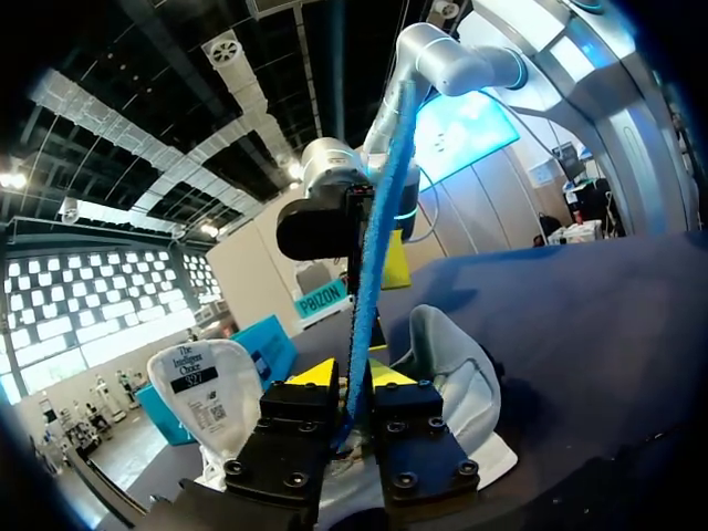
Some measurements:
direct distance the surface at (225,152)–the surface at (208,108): 4.8 feet
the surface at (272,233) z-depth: 7.8 feet
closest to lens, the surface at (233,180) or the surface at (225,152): the surface at (225,152)
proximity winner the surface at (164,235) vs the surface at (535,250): the surface at (535,250)
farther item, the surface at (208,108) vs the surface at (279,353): the surface at (208,108)
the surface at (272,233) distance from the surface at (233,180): 15.7 feet
